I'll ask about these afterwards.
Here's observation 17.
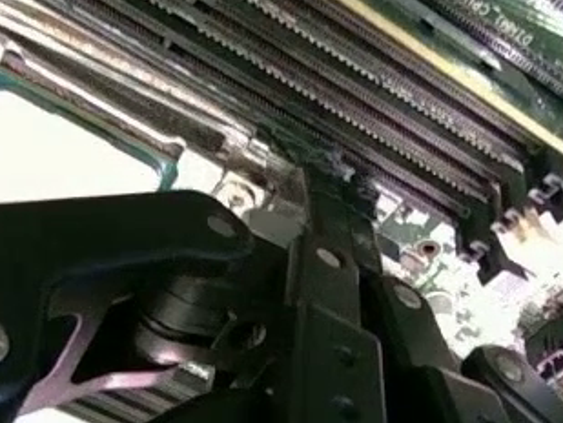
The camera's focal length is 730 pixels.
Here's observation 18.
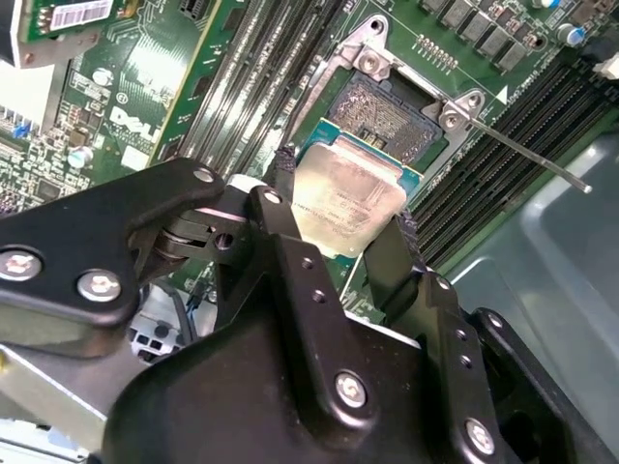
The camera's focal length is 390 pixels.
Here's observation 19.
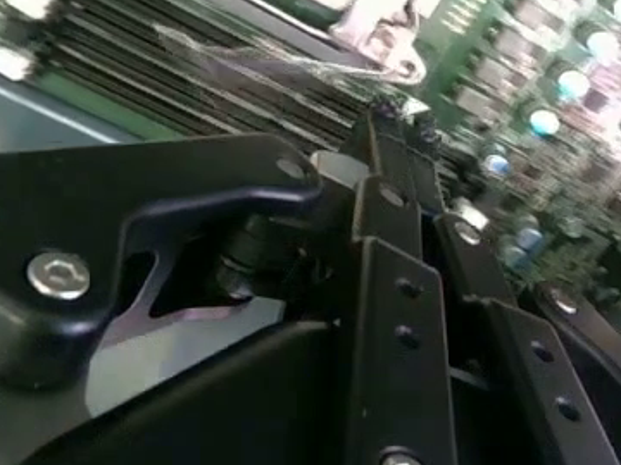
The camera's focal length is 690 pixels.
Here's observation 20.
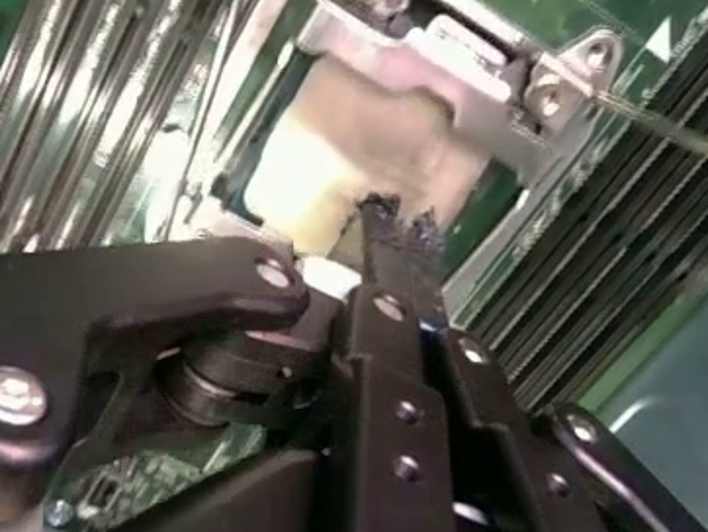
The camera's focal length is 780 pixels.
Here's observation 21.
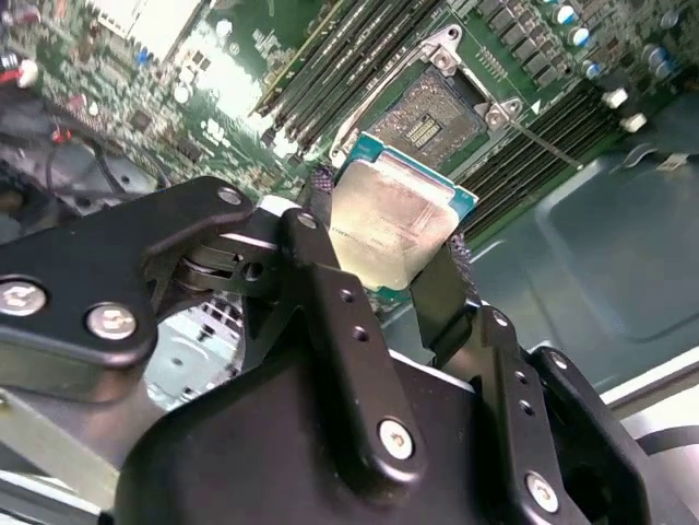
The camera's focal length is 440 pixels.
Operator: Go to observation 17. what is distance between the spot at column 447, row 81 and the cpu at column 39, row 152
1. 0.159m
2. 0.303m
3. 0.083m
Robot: 3. 0.083m
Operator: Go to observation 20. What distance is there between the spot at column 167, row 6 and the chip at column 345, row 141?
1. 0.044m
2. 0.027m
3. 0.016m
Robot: 1. 0.044m
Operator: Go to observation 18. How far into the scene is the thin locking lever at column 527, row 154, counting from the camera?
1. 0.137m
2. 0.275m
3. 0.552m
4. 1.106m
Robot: 1. 0.137m
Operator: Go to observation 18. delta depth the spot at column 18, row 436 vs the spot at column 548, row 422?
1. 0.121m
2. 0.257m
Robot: 1. 0.121m
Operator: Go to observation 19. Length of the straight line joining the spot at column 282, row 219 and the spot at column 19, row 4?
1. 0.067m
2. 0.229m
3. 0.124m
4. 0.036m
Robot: 3. 0.124m
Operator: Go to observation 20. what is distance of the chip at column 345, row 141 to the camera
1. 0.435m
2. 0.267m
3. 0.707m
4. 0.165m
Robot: 4. 0.165m
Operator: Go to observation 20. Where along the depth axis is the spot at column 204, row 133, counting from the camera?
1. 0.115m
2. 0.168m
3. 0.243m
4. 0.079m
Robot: 2. 0.168m
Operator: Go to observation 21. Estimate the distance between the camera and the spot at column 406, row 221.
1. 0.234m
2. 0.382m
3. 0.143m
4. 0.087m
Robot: 3. 0.143m
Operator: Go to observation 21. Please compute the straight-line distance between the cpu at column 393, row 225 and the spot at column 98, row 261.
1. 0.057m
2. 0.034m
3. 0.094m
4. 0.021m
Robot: 3. 0.094m
